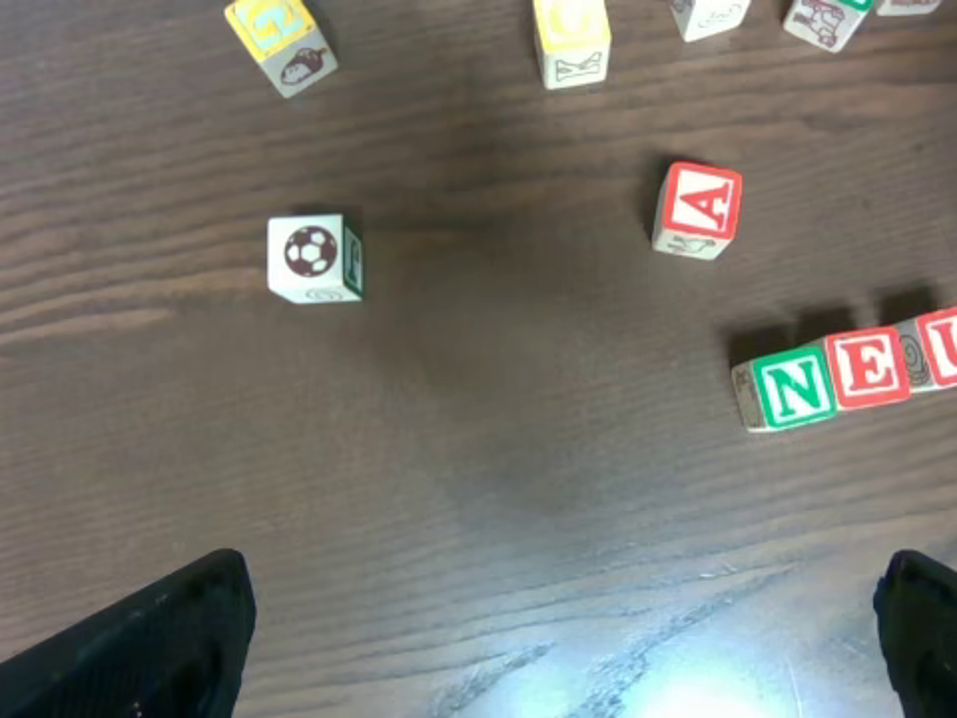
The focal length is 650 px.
Q1. How do I reposition the tool tip sideways and up or down so it's aimed at the cube at pixel (290, 42)?
A1. Left: 4.4 inches and up: 2.9 inches

Q2. gripper pushed 16 inches where it points... still short of the cube at pixel (290, 42)? Yes or no?
A2. No

